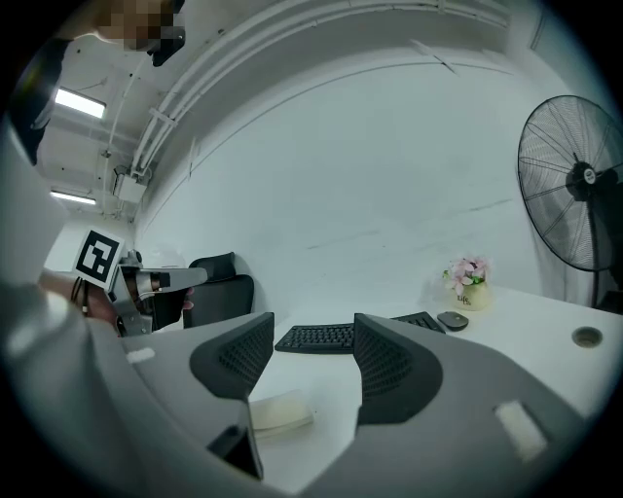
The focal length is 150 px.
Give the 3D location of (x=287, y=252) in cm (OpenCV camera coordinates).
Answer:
(-11.6, 3.8, 70.1)

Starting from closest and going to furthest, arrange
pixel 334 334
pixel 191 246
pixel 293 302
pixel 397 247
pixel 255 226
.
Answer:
pixel 334 334
pixel 397 247
pixel 293 302
pixel 255 226
pixel 191 246

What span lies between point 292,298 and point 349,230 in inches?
16.18

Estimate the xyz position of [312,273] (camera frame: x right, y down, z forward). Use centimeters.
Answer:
(0.5, 13.0, 64.6)

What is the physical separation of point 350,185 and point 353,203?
0.087 m

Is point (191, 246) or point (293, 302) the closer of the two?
point (293, 302)

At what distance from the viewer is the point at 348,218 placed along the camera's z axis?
60.2cm

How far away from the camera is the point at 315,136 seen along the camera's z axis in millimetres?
691

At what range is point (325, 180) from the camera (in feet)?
2.142

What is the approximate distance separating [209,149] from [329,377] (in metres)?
1.825

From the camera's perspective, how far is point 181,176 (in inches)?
52.67

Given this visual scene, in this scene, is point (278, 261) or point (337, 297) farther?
point (278, 261)

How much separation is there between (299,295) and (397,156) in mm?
772

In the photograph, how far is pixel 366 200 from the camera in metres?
0.579

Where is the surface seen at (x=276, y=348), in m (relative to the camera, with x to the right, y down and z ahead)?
(-0.097, 0.292, 0.356)

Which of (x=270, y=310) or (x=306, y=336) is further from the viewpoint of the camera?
(x=270, y=310)

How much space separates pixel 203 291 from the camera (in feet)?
2.388

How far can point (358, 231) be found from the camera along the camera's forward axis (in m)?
0.583

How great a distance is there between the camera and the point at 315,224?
65.6cm

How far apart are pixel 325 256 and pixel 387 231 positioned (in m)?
0.276

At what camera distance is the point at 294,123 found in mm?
756

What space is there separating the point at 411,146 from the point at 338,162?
0.348 m

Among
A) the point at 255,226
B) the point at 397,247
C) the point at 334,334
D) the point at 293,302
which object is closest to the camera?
the point at 334,334
